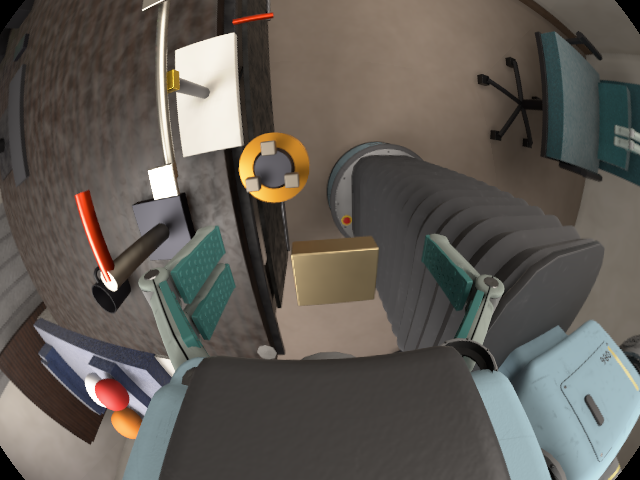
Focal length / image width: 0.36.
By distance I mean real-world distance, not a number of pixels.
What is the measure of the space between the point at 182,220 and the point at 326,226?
0.92m

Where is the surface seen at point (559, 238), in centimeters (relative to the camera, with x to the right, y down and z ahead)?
(33.2, -0.2, 19.3)

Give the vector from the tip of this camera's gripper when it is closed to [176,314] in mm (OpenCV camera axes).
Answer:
(-48, 16, -73)

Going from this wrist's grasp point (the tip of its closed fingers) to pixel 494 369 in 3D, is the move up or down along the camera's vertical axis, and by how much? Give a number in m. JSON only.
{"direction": "down", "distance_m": 0.021}

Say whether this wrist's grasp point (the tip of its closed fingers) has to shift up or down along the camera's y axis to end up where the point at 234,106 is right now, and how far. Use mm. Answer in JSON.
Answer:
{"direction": "up", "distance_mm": 234}

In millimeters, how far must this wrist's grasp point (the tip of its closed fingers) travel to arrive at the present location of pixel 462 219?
251

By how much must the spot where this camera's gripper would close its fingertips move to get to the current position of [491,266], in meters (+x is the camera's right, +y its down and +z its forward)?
(0.188, 0.022, 0.072)

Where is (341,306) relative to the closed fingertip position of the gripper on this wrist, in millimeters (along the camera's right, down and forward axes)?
(146, 453, 1408)

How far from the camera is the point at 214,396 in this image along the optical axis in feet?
0.06

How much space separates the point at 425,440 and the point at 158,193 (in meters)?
0.30

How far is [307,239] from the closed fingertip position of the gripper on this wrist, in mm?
1168

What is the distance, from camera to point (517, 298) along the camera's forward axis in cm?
15.8

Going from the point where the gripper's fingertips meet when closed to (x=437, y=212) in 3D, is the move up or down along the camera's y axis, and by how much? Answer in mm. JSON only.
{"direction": "up", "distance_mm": 51}

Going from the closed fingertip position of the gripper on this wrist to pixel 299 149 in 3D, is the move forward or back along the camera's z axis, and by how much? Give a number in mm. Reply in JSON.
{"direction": "forward", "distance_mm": 190}

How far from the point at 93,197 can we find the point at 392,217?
0.75m

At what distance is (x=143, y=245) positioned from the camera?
0.33 meters

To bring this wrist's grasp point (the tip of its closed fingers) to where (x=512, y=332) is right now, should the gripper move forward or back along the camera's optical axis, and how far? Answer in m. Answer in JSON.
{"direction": "forward", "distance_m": 0.052}

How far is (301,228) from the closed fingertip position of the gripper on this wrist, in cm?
114.1

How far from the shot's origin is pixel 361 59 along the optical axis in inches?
34.39

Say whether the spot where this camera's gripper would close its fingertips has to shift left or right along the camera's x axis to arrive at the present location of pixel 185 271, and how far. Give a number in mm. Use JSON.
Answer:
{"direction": "left", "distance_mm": 62}
